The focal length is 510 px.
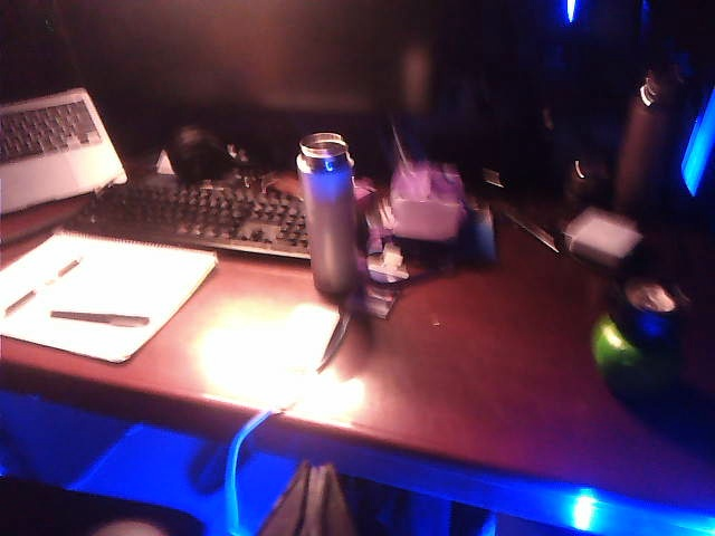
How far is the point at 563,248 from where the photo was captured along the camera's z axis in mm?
769

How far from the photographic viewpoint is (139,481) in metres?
1.32

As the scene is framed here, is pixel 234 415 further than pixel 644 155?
No

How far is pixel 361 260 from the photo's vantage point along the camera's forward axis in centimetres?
75.3

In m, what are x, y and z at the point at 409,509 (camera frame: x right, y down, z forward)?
(0.076, 0.431, 0.912)

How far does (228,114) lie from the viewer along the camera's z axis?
3.316 ft

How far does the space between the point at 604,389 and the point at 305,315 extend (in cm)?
35.3

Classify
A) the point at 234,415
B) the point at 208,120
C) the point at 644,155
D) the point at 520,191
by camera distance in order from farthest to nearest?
1. the point at 208,120
2. the point at 520,191
3. the point at 644,155
4. the point at 234,415

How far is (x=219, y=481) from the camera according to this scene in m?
1.31

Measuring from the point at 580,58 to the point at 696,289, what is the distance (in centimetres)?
62.2

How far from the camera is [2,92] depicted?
950mm

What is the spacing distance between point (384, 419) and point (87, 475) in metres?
1.18

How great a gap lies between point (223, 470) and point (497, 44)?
123.2cm

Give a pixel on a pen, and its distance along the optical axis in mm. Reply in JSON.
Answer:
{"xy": [99, 318], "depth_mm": 658}

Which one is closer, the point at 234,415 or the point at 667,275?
the point at 234,415

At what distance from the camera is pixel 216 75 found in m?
0.97

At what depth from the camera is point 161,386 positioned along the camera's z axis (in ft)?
1.87

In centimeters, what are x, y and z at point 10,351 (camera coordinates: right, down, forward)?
(-43.7, 10.0, 62.3)
